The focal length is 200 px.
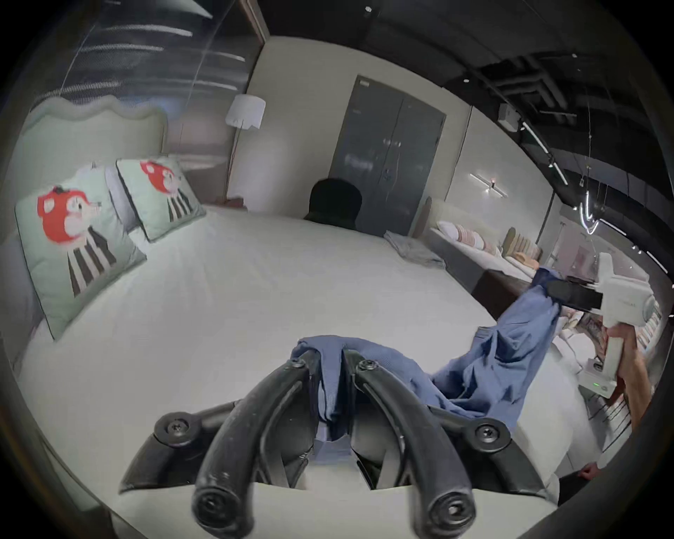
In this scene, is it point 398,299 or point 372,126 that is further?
point 372,126

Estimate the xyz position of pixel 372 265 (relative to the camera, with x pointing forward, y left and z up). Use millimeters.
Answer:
(858, -150, 17)

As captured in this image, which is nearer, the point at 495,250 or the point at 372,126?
the point at 372,126

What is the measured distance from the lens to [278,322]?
0.431 m

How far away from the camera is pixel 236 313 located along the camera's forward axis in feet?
1.353

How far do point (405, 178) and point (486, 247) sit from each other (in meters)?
1.684

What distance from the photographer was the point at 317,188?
5.740ft

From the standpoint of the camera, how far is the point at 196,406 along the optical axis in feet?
0.682

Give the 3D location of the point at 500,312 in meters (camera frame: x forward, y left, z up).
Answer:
(1.333, -1.415, -0.382)

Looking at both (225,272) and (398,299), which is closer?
(225,272)

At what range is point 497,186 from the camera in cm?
271.1

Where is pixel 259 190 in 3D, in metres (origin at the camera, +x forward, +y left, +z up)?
(2.343, 1.010, 1.019)

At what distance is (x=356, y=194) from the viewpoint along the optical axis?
180.5 cm

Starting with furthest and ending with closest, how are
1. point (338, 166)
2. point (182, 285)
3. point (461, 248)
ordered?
1. point (338, 166)
2. point (461, 248)
3. point (182, 285)

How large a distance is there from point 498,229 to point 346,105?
358.7 centimetres

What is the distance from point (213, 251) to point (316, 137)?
225.5cm

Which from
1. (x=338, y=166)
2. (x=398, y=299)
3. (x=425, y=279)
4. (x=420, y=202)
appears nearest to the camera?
(x=398, y=299)

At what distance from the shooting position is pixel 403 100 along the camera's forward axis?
2.019 m

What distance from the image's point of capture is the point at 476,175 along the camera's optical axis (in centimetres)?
259.5

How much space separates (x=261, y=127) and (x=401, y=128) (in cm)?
185.8

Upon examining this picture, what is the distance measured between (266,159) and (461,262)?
104.50 inches

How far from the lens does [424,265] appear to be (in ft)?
3.446

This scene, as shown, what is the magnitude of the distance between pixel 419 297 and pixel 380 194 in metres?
2.317
